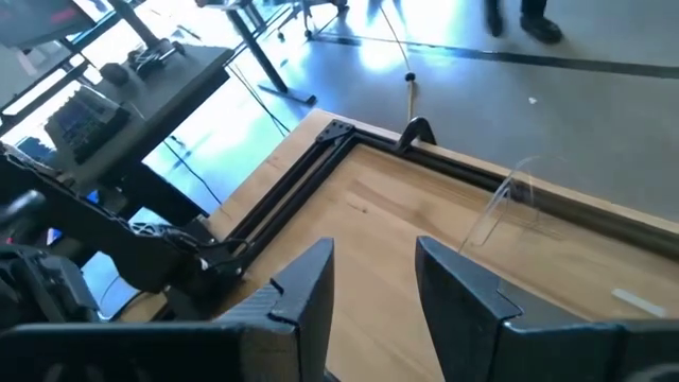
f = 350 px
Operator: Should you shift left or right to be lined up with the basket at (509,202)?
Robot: right
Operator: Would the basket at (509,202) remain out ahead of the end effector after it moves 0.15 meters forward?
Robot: yep
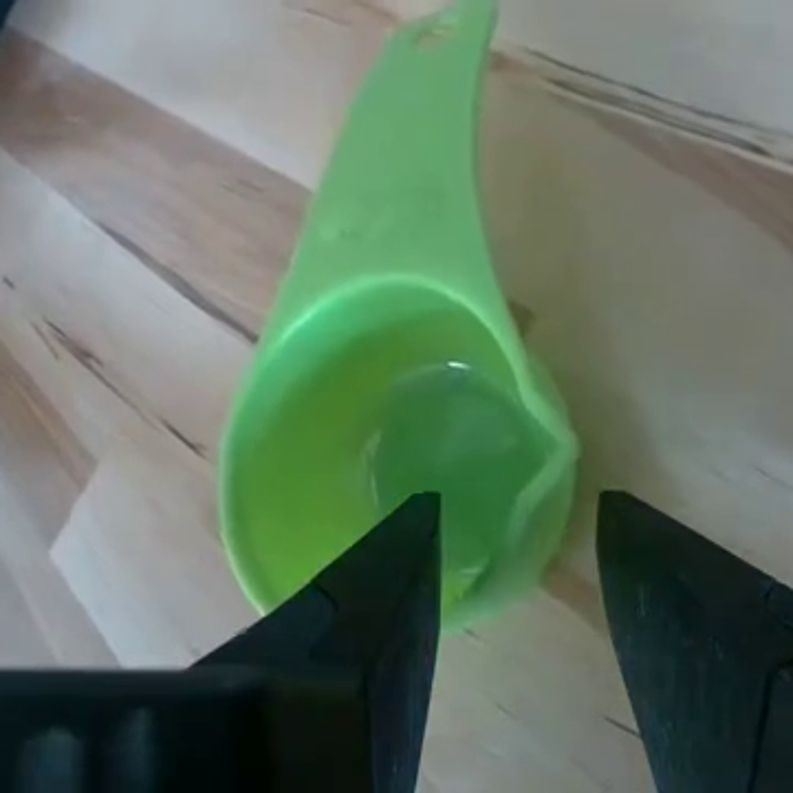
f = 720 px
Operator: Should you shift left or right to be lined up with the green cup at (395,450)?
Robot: left
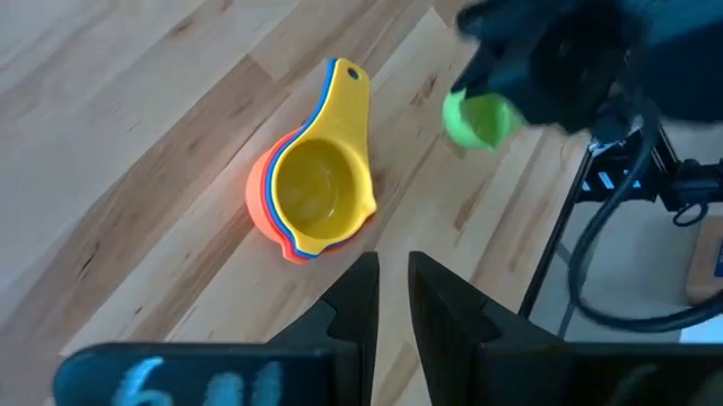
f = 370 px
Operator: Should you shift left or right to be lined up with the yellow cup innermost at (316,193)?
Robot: left
